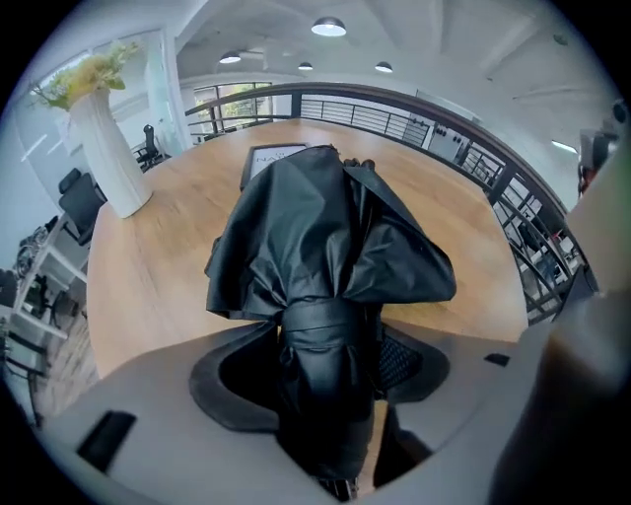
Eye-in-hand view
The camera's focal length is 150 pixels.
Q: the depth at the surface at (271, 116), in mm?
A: 930 millimetres
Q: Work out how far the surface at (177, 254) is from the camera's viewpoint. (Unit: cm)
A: 13.4 centimetres
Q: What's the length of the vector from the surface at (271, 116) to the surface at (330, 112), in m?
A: 6.686 metres
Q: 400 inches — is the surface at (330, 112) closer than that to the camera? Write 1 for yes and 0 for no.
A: 1
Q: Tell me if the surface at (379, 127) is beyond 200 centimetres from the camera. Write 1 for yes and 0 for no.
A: 1
